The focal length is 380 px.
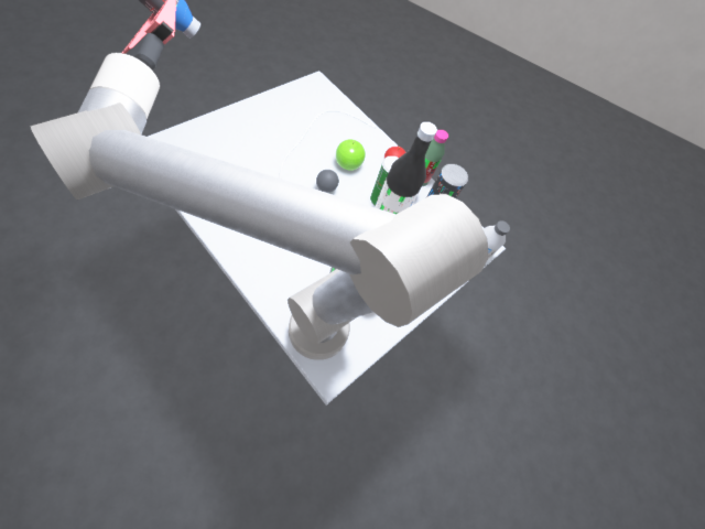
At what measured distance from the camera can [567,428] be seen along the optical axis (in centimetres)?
158.3

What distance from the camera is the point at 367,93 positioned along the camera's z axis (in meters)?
2.34

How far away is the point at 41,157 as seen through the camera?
172.8cm

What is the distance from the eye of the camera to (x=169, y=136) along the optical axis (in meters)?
0.94

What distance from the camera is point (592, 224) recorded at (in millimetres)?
2164

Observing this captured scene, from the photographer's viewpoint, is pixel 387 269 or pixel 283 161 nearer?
pixel 387 269

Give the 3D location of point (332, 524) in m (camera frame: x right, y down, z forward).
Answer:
(-0.068, 0.871, 1.281)

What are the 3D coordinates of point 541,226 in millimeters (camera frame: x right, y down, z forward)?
(1033, -208, 2086)

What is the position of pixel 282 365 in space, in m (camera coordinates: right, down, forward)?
(-0.274, 0.395, 1.493)

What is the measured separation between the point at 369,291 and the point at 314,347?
1.289ft

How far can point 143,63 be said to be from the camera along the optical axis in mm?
519

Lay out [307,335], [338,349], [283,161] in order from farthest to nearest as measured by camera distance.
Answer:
[283,161] → [338,349] → [307,335]

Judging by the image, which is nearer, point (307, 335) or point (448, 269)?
point (448, 269)

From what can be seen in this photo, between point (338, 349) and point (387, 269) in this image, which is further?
point (338, 349)

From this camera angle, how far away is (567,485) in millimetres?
1477

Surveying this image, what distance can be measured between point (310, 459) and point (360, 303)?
1.13 m

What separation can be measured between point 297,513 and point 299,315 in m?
0.98

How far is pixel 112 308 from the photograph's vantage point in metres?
1.48

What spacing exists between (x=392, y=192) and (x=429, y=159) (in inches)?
7.97

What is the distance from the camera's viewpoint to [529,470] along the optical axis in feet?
4.85

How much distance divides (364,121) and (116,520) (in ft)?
4.69

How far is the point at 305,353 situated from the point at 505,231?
493 millimetres

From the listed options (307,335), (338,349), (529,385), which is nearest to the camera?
(307,335)
